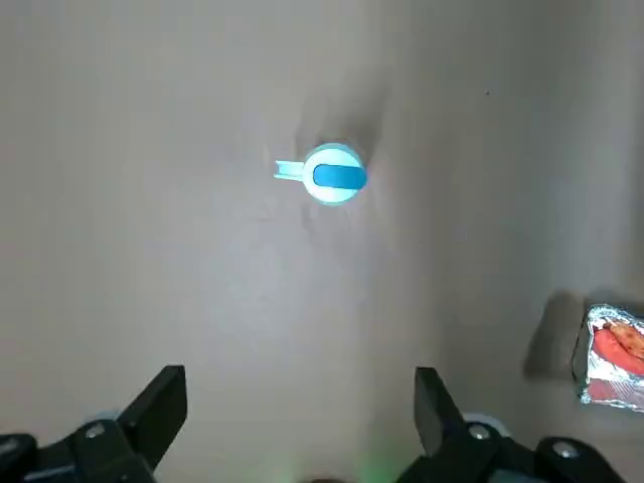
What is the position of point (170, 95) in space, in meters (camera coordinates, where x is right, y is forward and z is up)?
(-0.222, 0.564, 0.221)

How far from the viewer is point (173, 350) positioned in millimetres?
650

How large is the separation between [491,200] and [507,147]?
0.079 m

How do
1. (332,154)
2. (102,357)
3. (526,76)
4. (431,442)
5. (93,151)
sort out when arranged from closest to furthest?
(431,442)
(332,154)
(526,76)
(93,151)
(102,357)

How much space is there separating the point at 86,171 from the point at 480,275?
0.626 m

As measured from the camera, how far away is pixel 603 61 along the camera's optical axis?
534 mm

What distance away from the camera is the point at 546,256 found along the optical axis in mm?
594

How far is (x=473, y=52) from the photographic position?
538 millimetres

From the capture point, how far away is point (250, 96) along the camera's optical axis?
560 millimetres

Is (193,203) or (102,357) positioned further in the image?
(102,357)

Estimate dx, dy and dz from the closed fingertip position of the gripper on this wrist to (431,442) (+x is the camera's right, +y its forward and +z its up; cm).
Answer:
(4.2, -3.4, -1.1)

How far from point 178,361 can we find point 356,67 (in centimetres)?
54.2

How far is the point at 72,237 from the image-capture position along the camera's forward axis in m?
0.614

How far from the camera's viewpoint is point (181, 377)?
0.146 m

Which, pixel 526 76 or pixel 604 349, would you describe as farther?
pixel 604 349

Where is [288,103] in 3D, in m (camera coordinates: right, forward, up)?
(-0.051, 0.561, 0.207)

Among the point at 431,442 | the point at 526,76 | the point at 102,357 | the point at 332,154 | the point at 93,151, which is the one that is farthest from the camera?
the point at 102,357

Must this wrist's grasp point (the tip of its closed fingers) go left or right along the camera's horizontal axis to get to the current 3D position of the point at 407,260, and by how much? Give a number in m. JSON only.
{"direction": "right", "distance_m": 0.137}

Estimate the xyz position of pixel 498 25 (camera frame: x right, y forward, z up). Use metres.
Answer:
(0.239, 0.529, 0.303)

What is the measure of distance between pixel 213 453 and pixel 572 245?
690 mm

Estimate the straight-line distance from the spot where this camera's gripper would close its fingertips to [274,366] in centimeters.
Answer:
52.0

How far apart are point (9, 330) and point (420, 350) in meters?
0.687

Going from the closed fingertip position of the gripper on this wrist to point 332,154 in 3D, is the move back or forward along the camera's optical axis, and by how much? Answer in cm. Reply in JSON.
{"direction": "forward", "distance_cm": 23.4}

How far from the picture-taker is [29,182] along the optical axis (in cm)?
59.7

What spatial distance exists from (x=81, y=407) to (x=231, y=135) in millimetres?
543

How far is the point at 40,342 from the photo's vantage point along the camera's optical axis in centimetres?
65.5

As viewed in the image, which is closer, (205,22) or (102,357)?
(205,22)
